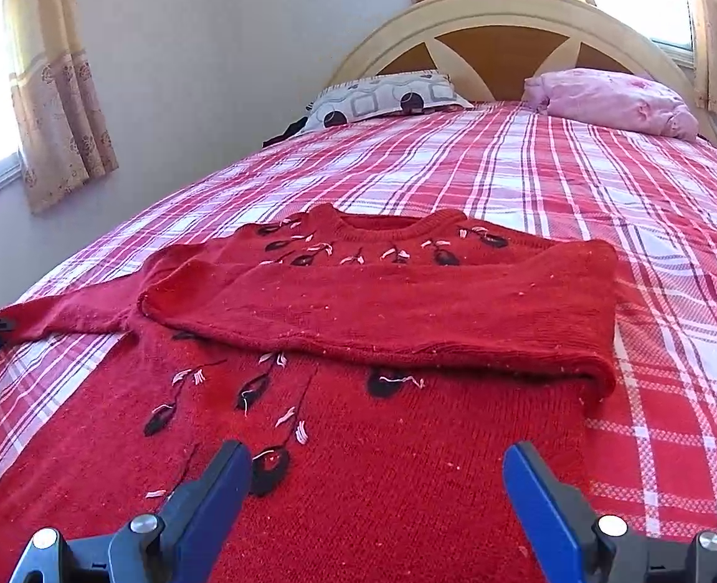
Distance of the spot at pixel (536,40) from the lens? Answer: The depth is 120.9 cm.
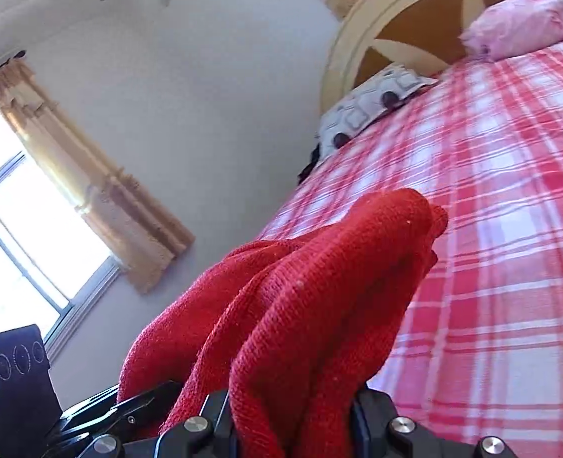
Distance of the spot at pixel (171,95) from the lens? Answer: The depth is 193.8 cm.
